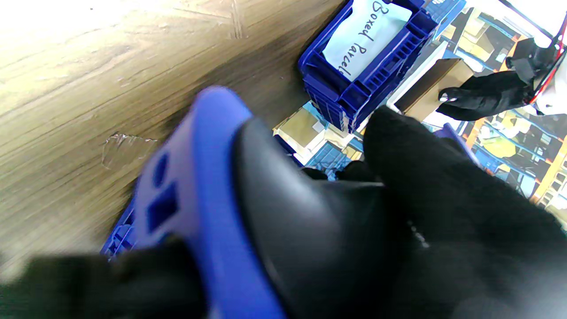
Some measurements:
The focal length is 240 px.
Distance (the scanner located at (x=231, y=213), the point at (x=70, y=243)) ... 41 centimeters
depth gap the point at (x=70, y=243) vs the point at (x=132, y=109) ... 8 centimeters
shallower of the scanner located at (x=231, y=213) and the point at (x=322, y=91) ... The scanner located at (x=231, y=213)
